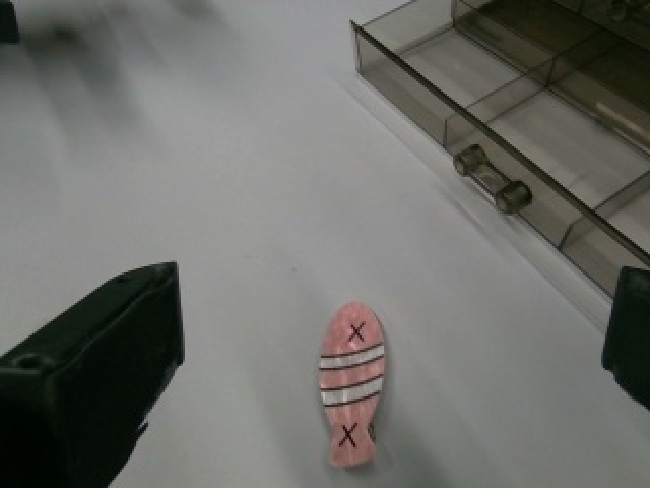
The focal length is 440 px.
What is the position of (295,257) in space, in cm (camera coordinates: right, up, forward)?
(-1.2, -0.6, 18.8)

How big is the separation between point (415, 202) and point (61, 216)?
0.566 ft

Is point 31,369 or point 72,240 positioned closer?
point 31,369

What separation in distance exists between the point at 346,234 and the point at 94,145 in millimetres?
158

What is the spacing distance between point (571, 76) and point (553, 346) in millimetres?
146

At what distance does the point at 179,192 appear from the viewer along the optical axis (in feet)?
0.720

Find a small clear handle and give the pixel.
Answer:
(494,179)

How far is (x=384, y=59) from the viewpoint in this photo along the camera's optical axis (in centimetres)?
21.1

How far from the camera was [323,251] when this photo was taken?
187 millimetres

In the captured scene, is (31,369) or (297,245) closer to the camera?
(31,369)

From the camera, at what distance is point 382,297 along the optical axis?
17.1cm

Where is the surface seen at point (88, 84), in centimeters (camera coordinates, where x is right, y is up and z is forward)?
(-14.8, 10.0, 28.3)

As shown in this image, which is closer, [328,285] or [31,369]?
[31,369]

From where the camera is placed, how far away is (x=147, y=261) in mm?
199

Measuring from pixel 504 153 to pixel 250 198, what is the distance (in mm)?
113

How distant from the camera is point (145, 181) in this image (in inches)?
8.93

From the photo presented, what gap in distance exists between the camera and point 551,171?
0.622 feet

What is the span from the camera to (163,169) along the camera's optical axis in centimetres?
23.0
